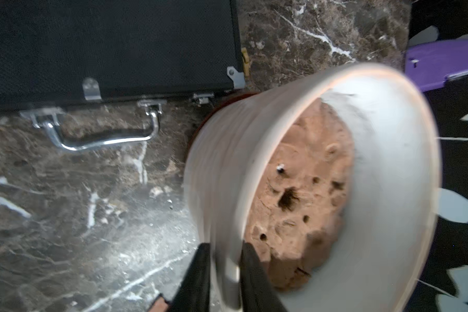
finger alignment to the black case at (159, 48) ... Left 2.4 inches, then up 3.7 inches.
gripper tip distance to the white ribbed ceramic pot at (400, 128) ... 5.7 inches.
shift to point the jaws at the lumpy brown mass at (320, 132) ... Right 2.8 inches, then up 1.6 inches.
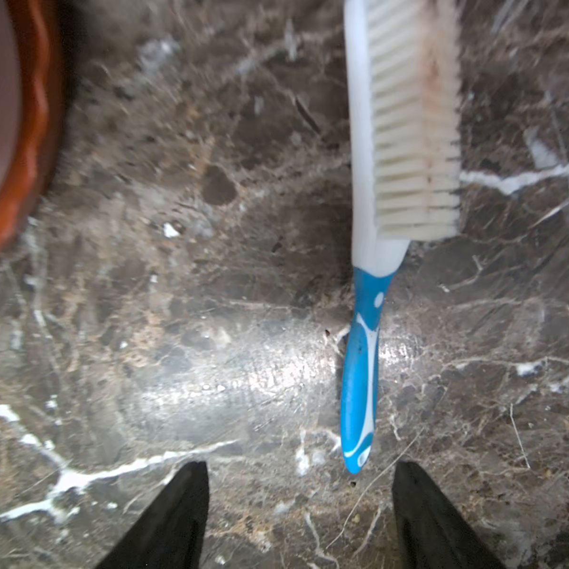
finger alignment to the white-bristled brush at (400, 34) ... Right 1.5 inches, then up 4.5 inches.
